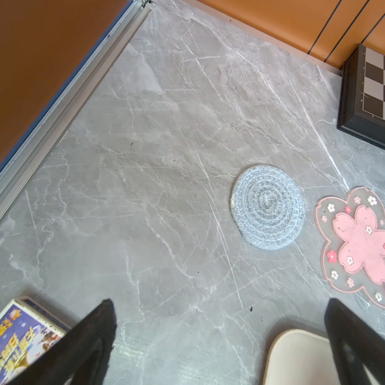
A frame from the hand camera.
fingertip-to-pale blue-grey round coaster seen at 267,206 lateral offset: 6 cm right
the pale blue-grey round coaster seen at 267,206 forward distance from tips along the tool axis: 18 cm
